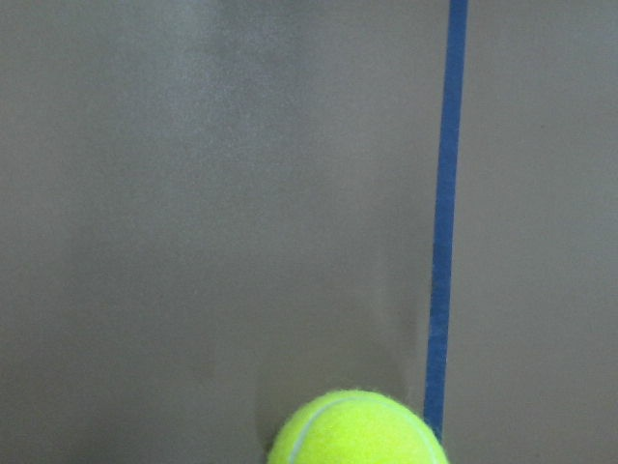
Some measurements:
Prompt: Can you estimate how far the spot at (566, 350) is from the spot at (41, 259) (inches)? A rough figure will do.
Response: 10

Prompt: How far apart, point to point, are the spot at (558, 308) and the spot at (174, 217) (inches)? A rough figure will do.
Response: 8

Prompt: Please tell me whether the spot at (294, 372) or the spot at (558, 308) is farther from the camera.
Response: spot at (558, 308)

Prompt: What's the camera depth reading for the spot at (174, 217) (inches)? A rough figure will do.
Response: 7

